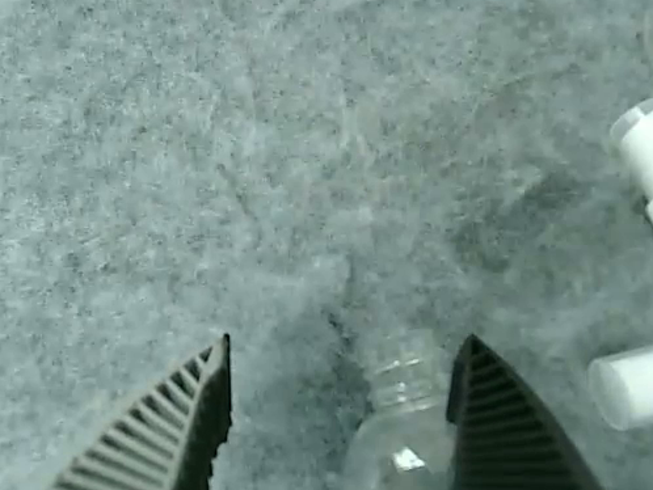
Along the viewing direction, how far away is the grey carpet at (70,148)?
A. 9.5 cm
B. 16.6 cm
B
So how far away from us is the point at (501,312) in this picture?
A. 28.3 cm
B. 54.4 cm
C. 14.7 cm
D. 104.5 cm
C
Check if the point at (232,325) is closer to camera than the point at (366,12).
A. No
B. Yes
B
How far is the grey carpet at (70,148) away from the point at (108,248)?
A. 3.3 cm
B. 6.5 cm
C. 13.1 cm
A
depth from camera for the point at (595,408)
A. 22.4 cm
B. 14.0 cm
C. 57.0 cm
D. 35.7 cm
B
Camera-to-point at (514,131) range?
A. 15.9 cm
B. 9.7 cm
A
